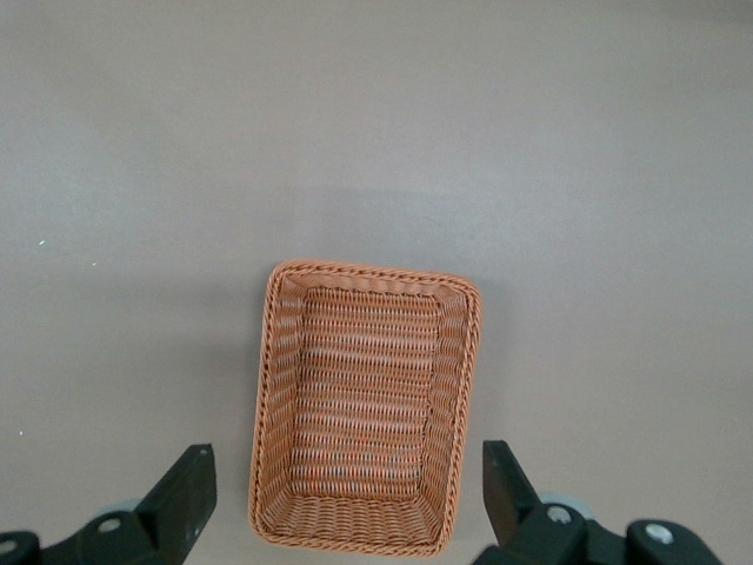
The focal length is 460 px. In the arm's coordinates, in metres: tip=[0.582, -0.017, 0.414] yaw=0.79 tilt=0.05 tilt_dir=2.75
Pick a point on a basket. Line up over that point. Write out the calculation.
Basket: pixel (370, 347)
Where the gripper would land: (374, 311)
Error right in the picture ≈ -0.005 m
Error up in the picture ≈ -0.046 m
Picture right, in the arm's axes = (cos(yaw), sin(yaw)) = (cos(0.79), sin(0.79)) = (0.704, 0.710)
Picture up, in the arm's axes = (-sin(yaw), cos(yaw)) = (-0.710, 0.704)
Move = error right × picture right + error up × picture up = -0.005 × (0.704, 0.710) + (-0.046) × (-0.710, 0.704) = (0.029, -0.036) m
New position = tip + move = (0.582, -0.017) + (0.029, -0.036) = (0.611, -0.053) m
Length of the move = √(0.029² + (-0.036)²) = 0.046 m
Lined up to begin with (within 0.02 m)? 0.046 ≥ 0.02, so no
